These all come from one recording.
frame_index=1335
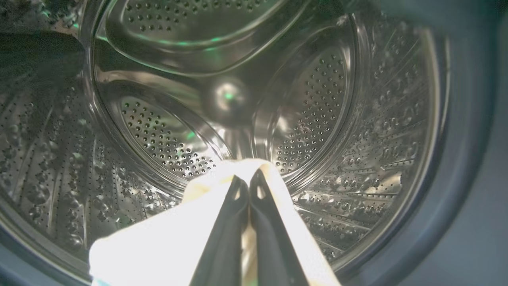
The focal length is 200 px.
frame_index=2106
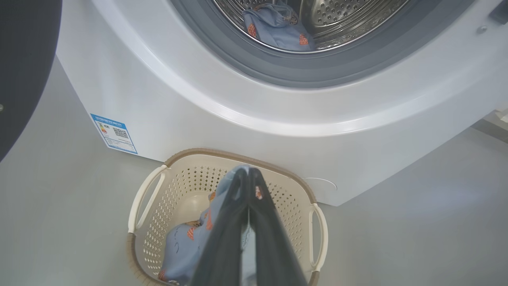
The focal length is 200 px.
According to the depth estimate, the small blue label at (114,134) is 377 millimetres from the camera.
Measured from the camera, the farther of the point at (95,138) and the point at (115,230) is the point at (95,138).
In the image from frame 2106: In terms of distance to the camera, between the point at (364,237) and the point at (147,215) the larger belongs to the point at (364,237).
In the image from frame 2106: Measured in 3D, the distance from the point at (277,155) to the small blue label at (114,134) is 319 millimetres.
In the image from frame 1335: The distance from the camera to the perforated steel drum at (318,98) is 361 millimetres.
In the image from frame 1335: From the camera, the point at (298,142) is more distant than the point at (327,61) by 54 millimetres.
